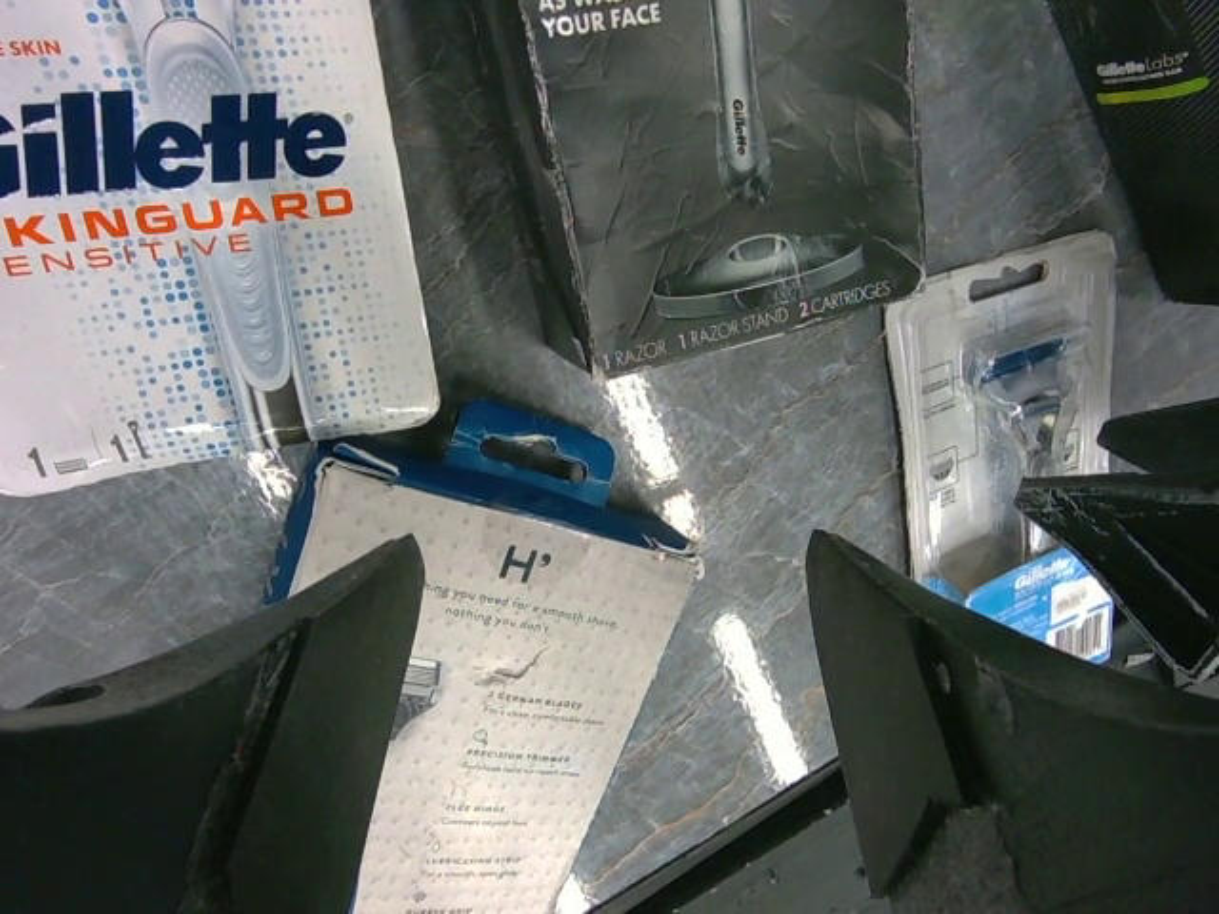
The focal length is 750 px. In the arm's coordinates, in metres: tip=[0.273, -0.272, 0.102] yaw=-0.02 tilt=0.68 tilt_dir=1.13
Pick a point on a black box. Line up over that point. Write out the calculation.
Black box: at (717, 157)
Going straight down, the gripper lands at: (531, 455)
Offset right in the picture ≈ 0.040 m
Offset up in the picture ≈ 0.080 m
Picture right, in the arm's axes = (cos(yaw), sin(yaw)) = (cos(-0.02), sin(-0.02)) = (1.000, -0.020)
Picture up, in the arm's axes = (-sin(yaw), cos(yaw)) = (0.020, 1.000)
Move = offset right · picture right + offset up · picture up = 0.040 · (1.000, -0.020) + 0.080 · (0.020, 1.000) = (0.042, 0.079) m
Target = tip + move = (0.273, -0.272) + (0.042, 0.079) = (0.315, -0.193) m
Length of the move = √(0.042² + 0.079²) = 0.089 m
Lined up to begin with (within 0.02 m)? 0.089 ≥ 0.02, so no
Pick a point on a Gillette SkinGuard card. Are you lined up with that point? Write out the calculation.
Gillette SkinGuard card: at (210, 280)
Going straight down, the gripper lands at: (531, 455)
Offset right in the picture ≈ -0.077 m
Offset up in the picture ≈ 0.052 m
Picture right, in the arm's axes = (cos(yaw), sin(yaw)) = (cos(-0.02), sin(-0.02)) = (1.000, -0.020)
Picture up, in the arm's axes = (-sin(yaw), cos(yaw)) = (0.020, 1.000)
Move = offset right · picture right + offset up · picture up = -0.077 · (1.000, -0.020) + 0.052 · (0.020, 1.000) = (-0.076, 0.054) m
Target = tip + move = (0.273, -0.272) + (-0.076, 0.054) = (0.197, -0.218) m
Length of the move = √((-0.076)² + 0.054²) = 0.093 m
Lined up (within 0.02 m)? 0.093 ≥ 0.02, so no
